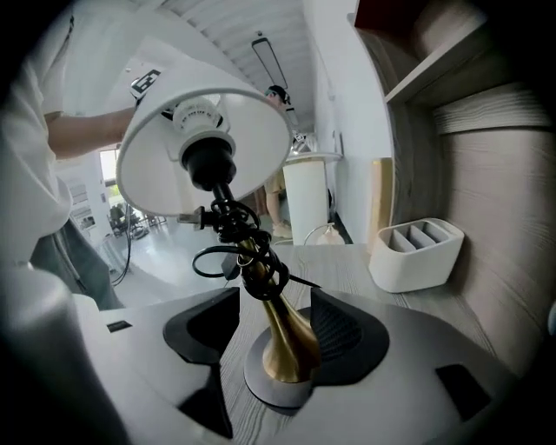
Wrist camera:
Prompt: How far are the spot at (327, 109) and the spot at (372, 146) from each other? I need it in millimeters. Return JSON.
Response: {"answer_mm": 1393}

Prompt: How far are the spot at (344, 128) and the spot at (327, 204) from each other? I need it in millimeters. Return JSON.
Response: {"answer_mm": 645}

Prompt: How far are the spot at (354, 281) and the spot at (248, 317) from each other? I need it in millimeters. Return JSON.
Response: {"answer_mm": 212}

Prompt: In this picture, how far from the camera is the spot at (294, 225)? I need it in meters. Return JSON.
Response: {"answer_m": 1.037}

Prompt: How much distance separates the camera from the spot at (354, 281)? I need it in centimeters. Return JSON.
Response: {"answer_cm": 22.7}

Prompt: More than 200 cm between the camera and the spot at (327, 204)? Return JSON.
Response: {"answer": false}

